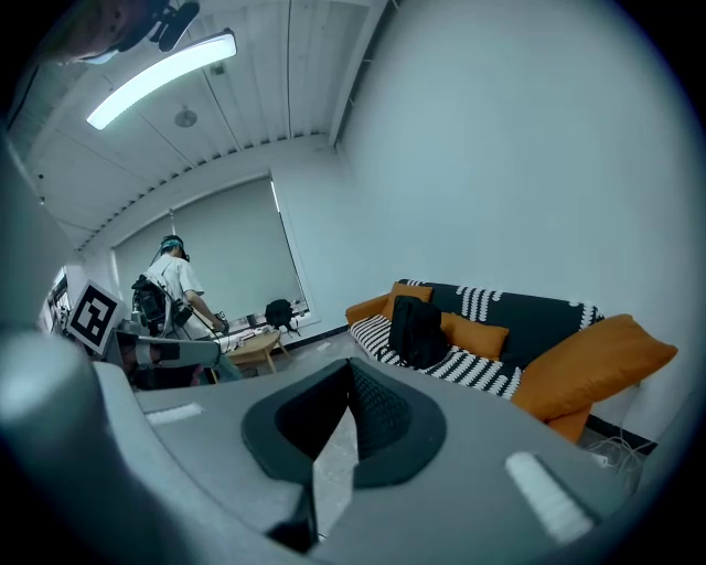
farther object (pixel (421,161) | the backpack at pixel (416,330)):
pixel (421,161)
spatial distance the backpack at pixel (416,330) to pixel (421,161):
1.19 m
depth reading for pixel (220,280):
2.18 m
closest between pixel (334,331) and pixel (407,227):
pixel (407,227)
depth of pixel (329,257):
2.34 m
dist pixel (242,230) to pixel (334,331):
2.07 m
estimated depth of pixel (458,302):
1.05 m
